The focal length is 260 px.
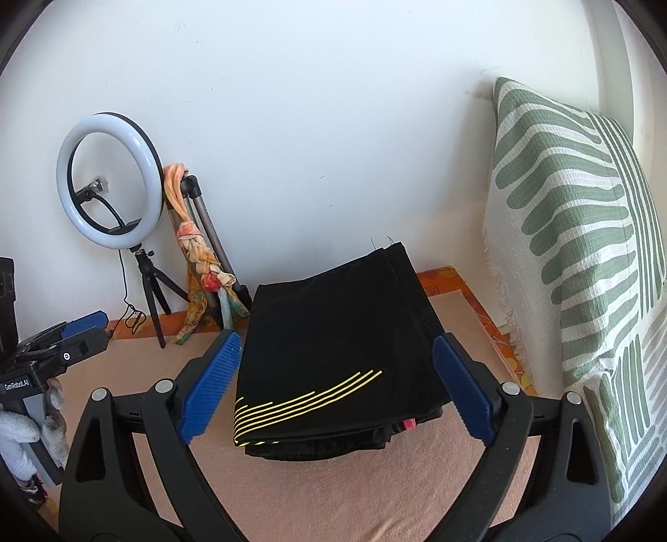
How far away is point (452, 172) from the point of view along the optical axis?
426mm

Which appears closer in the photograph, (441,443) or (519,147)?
(441,443)

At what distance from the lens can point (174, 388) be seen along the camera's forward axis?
67mm

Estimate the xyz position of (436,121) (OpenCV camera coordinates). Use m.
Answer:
(0.176, -0.247, 0.370)

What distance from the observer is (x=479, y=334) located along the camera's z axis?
0.384m

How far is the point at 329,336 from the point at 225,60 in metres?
0.441

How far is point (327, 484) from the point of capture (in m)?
0.232

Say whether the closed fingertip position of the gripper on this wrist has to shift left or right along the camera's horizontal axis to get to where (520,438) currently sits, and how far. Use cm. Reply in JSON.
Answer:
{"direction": "right", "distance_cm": 5.0}

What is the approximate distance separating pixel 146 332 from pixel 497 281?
76.7 centimetres

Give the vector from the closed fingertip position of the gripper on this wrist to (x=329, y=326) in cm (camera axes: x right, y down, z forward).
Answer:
(-0.7, 4.2, 19.5)

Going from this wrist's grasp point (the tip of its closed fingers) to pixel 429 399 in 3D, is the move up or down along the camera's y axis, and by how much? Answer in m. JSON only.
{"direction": "down", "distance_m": 0.093}

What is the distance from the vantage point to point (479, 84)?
327 mm

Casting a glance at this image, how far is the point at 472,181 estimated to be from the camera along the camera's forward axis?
43.7 centimetres

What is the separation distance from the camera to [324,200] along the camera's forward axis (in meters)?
0.438

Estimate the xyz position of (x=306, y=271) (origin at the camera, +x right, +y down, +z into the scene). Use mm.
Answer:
(-57, 13, 515)

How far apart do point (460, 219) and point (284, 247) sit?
1.177 feet

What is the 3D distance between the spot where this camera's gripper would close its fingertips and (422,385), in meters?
0.152

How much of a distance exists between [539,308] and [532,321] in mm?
25

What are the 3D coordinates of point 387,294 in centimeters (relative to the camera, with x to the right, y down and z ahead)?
(6.1, 3.5, 29.4)

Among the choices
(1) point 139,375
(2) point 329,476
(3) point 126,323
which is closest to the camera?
(2) point 329,476

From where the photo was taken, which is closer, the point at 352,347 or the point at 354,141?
the point at 352,347

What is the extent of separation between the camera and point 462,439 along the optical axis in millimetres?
252

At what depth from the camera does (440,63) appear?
30.8 centimetres

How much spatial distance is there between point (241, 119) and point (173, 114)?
0.127 m

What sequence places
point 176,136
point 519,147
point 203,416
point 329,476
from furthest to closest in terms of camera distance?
point 176,136
point 519,147
point 329,476
point 203,416

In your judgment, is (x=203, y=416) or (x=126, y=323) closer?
(x=203, y=416)

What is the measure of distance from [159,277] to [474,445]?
1.988 feet
